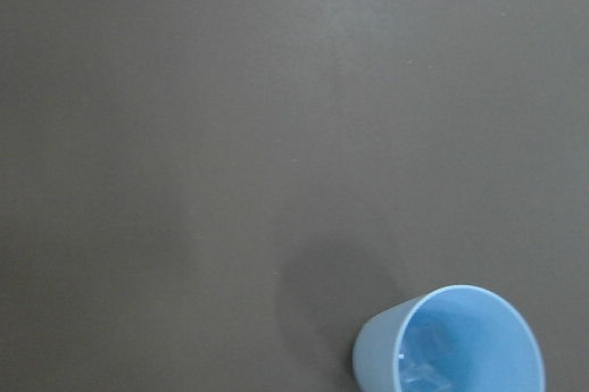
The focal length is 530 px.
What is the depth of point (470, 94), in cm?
39.0
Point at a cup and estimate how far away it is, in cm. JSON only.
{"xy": [451, 355], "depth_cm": 30.5}
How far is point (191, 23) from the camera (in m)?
0.346
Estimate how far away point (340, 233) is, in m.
0.332
